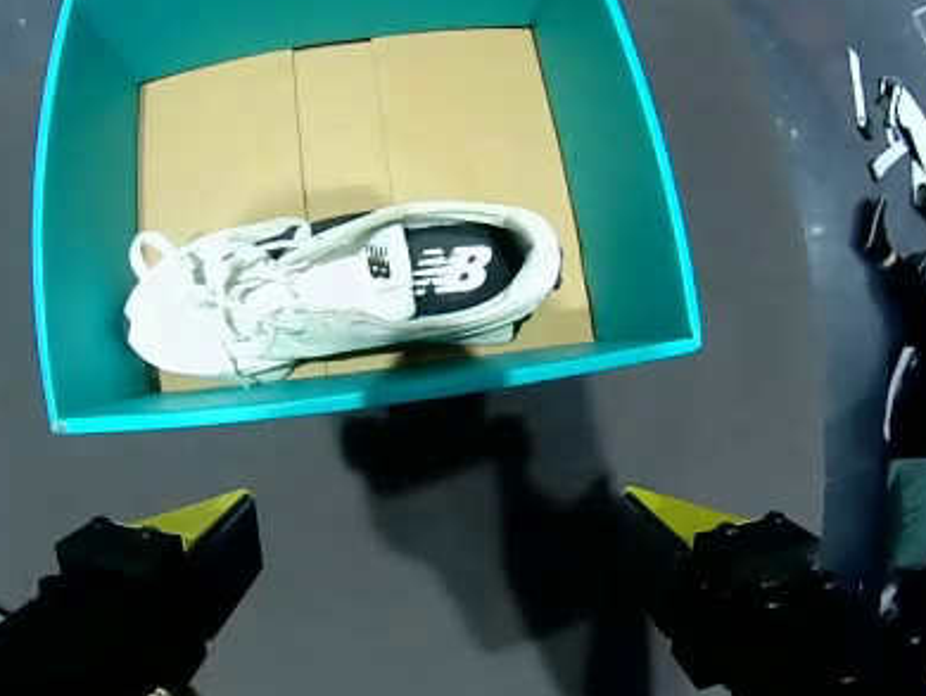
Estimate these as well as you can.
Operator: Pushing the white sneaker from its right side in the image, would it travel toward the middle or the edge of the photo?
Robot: the edge
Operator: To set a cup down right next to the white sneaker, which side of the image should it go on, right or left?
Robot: left
